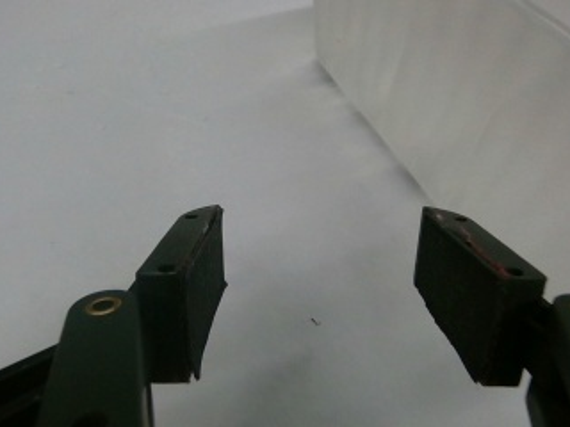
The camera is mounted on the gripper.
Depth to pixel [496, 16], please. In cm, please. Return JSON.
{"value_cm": 10.5}
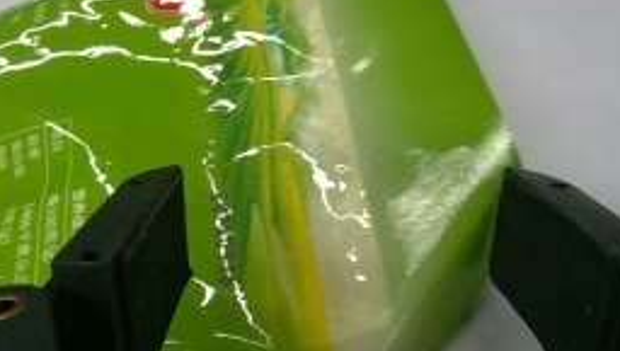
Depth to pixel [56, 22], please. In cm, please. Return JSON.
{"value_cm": 14.9}
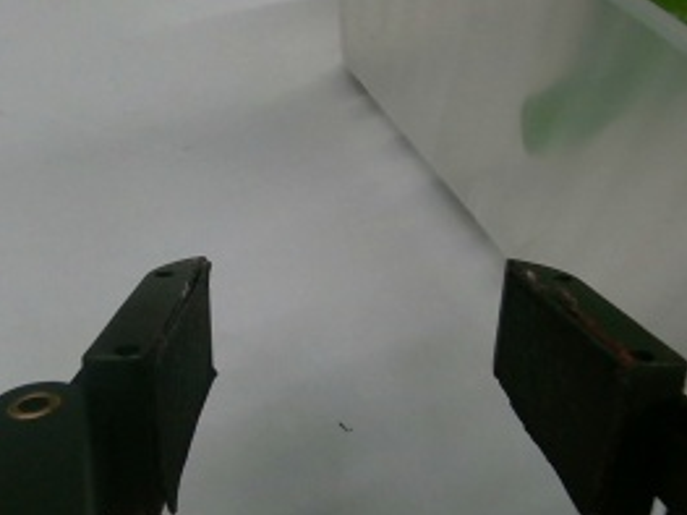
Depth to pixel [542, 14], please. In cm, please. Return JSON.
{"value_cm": 13.0}
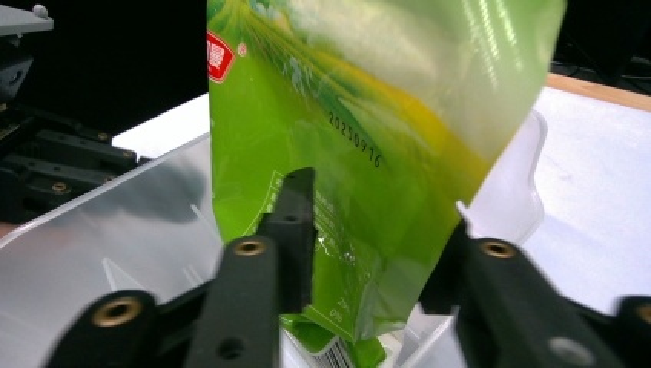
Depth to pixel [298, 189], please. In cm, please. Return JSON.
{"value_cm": 9.4}
